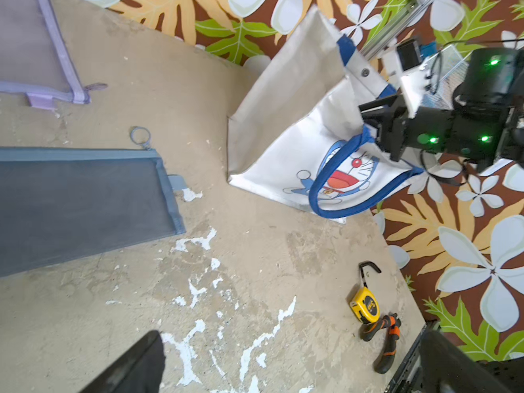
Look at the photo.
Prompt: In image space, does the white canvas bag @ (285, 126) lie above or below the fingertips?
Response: The white canvas bag @ (285, 126) appears above the fingertips in the picture.

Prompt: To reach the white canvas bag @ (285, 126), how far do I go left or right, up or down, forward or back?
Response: The gripper-frame move from the fingertips to the white canvas bag @ (285, 126) is 0.011 meters to the left, 0.000 meters up and 0.315 meters forward.

